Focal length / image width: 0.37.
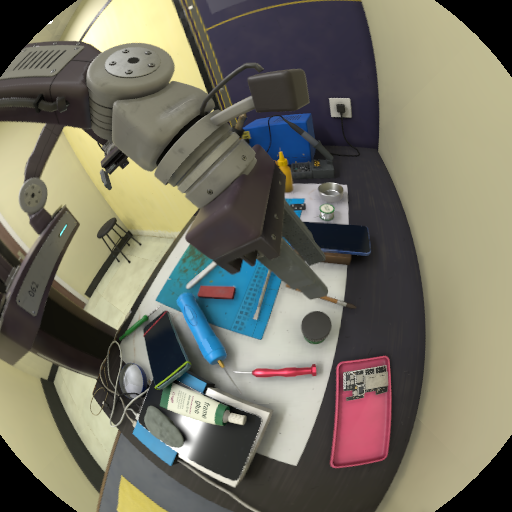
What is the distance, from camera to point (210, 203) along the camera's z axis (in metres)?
0.123

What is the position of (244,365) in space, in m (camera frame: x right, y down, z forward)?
(-0.017, 0.161, 0.245)

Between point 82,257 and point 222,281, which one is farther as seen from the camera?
point 82,257

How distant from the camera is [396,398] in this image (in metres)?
0.151

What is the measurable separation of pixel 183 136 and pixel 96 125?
8.5 cm

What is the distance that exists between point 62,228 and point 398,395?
0.761 m

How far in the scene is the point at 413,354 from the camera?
17.9 cm

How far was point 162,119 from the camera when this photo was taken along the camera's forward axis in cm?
8.2

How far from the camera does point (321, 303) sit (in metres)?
0.278

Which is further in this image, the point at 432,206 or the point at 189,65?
the point at 189,65

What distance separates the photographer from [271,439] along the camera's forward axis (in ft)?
0.538

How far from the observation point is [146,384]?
0.789 feet

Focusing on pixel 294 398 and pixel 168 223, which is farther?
pixel 168 223

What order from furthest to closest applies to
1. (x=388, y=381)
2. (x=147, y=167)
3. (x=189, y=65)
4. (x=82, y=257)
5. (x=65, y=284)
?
(x=82, y=257) > (x=65, y=284) > (x=189, y=65) > (x=388, y=381) > (x=147, y=167)

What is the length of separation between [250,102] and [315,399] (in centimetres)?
30.5

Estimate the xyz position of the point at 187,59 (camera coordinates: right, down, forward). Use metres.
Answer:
(-0.311, -0.892, 0.473)

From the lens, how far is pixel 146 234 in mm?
2003

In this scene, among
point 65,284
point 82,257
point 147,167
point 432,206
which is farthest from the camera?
point 82,257

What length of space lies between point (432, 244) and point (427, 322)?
133mm

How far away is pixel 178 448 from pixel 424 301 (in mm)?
450

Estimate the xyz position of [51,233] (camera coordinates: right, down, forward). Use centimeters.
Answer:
(-49.0, -5.4, 25.5)

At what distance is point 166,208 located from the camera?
1.449 meters

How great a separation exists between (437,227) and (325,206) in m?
0.241
